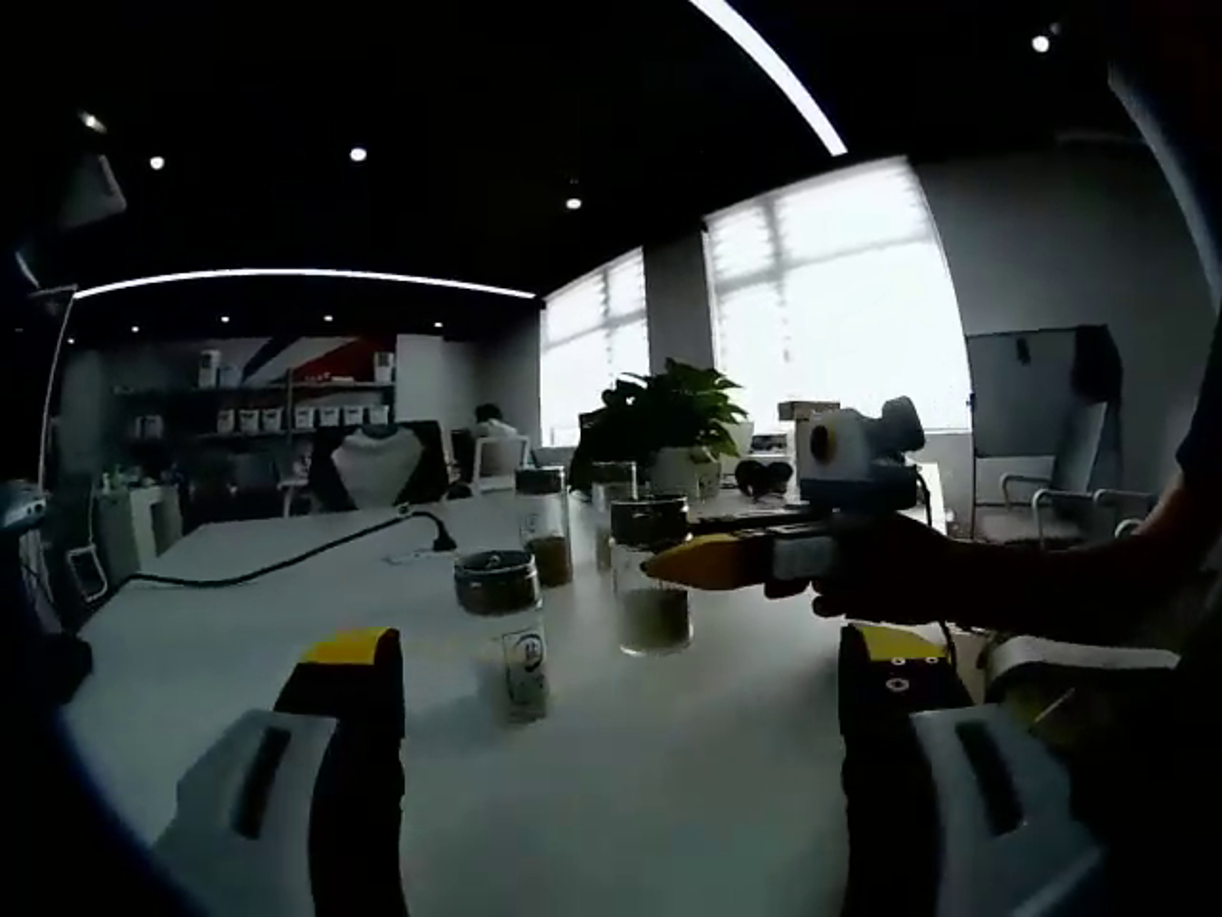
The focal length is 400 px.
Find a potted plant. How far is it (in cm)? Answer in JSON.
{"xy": [667, 411], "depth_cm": 103.0}
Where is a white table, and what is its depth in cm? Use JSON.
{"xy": [631, 763], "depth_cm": 14.4}
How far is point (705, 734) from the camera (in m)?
0.16
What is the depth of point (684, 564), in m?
0.19
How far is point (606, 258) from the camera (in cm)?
351.4
